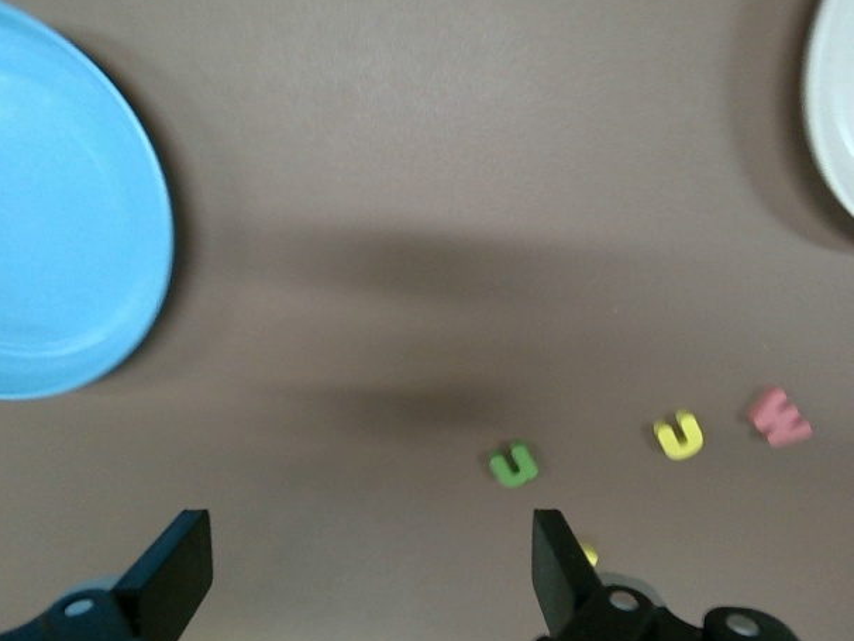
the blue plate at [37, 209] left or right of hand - Left
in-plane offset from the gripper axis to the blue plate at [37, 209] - 18.4 cm to the left, 10.7 cm up
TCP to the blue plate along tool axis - 12.8 cm
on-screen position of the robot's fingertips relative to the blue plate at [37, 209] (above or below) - Below
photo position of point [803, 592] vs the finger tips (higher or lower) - Lower
